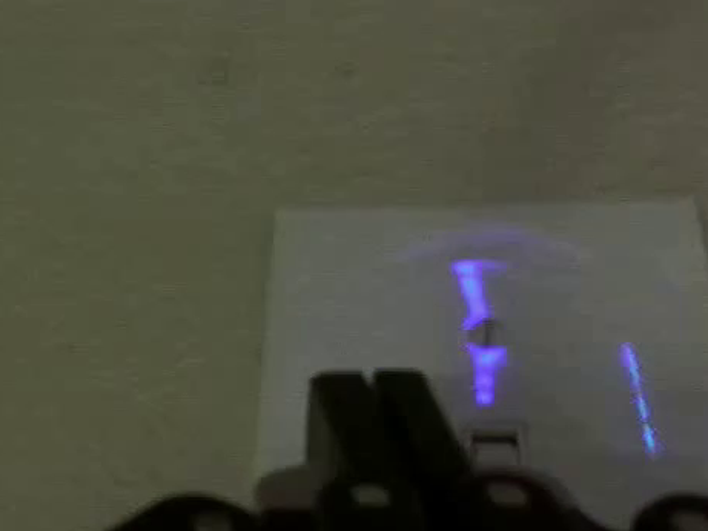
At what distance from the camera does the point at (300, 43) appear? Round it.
10in.

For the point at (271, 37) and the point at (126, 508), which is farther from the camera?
The point at (271, 37).

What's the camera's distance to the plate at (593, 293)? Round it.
9in.

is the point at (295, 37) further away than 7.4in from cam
Yes.

